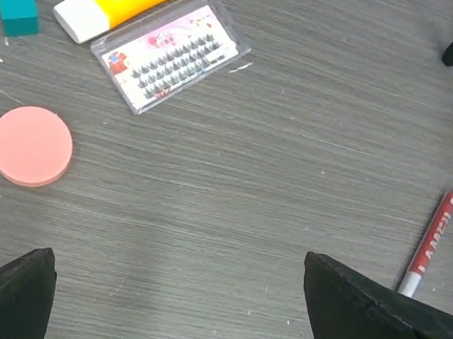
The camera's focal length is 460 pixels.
Query: For someone looking through this camera's viewfinder, is the pink round compact on their left or right?
Result: Left.
Query: Scanning the gripper right-to-left across the camera view, does it line up with the pink round compact after or before crossing where it is now?
Result: After.
